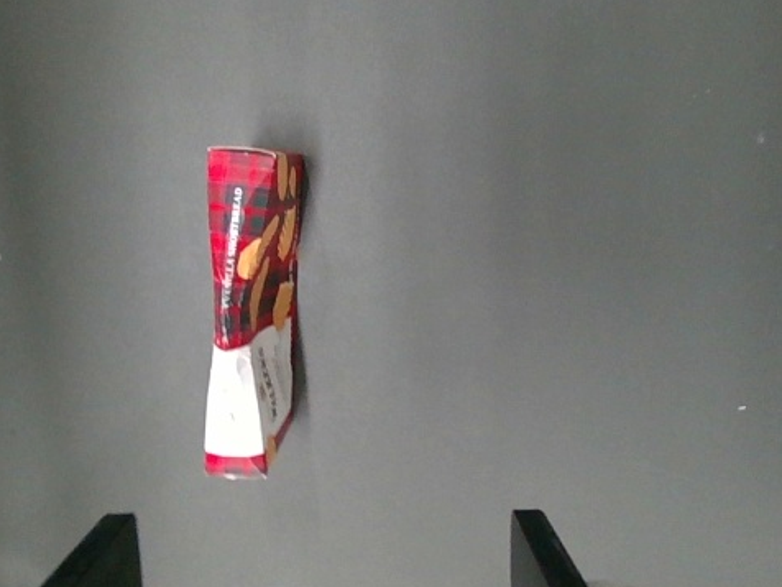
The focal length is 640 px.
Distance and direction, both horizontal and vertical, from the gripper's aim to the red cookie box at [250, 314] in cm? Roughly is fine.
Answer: 6 cm to the left and 1 cm up
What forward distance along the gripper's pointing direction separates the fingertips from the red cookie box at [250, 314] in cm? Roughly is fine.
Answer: 25 cm
